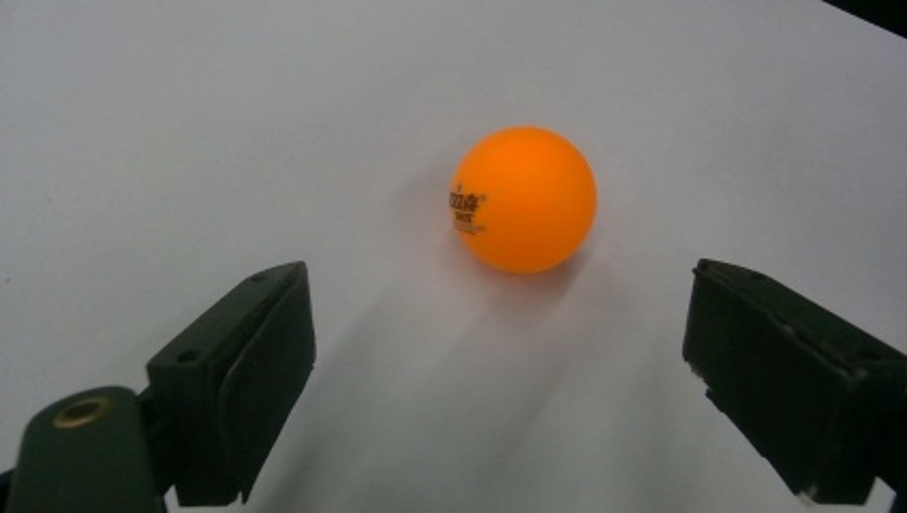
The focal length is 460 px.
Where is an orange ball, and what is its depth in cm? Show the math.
Location: (525, 195)
Edge pixels: (472, 251), (575, 148)
Apparent size = sqrt((575 - 472)^2 + (251 - 148)^2) = 146 px
Physical size ≈ 3.7 cm
Depth = focal length * physical size / apparent size = 460 * 3.7 / 146 = 11.7 cm
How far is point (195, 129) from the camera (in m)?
0.149
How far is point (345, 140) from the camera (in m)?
0.156
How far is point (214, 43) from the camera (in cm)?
17.1
